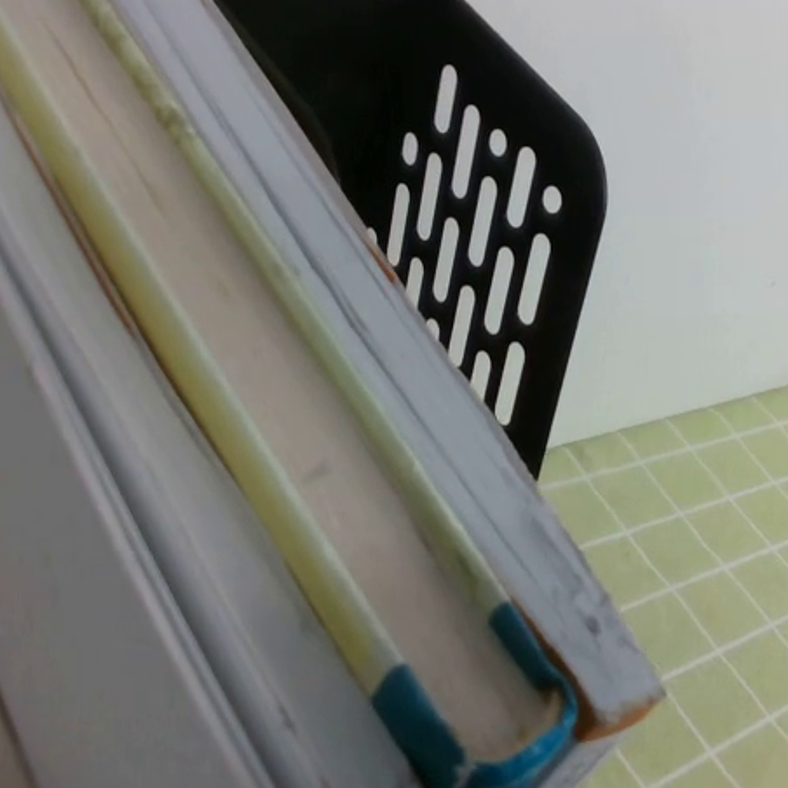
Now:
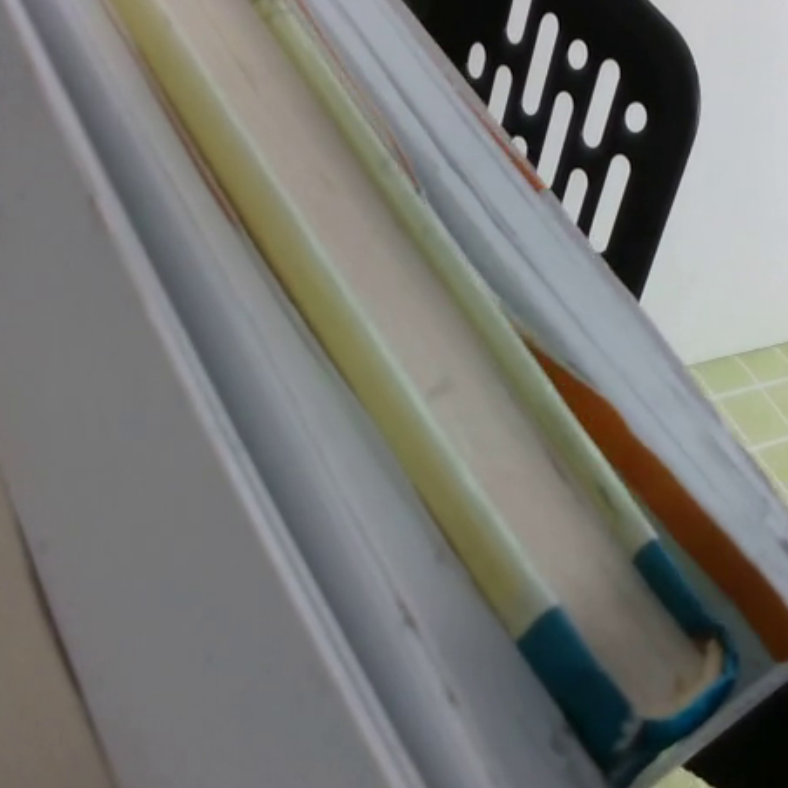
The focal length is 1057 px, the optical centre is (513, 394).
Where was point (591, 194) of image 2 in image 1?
[518, 270]
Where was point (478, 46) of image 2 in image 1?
[410, 135]
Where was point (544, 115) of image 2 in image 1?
[472, 198]
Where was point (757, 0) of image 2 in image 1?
[690, 77]
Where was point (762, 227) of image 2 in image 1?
[723, 284]
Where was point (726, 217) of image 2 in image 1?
[685, 276]
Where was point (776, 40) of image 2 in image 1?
[714, 112]
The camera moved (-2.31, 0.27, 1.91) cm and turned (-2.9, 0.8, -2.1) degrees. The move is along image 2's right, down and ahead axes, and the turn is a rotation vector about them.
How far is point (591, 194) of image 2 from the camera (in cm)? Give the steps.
In image 1: (518, 270)
Lens distortion: small
With the camera's turn undone = (518, 270) rotated by (2.9, -0.8, 2.1) degrees = (509, 215)
Parallax in x = 509 - 591 = -82 px
Pixels from centre = 509 - 513 = -4 px
Depth = (focal length × move right - pixels from centre × move ahead) / parallax = (1057 × (-2.31) - (-4) × 1.91) / (-82) = (-2441.67 - (-7.64)) / (-82) = -2434.03 / (-82) = 29.7 cm
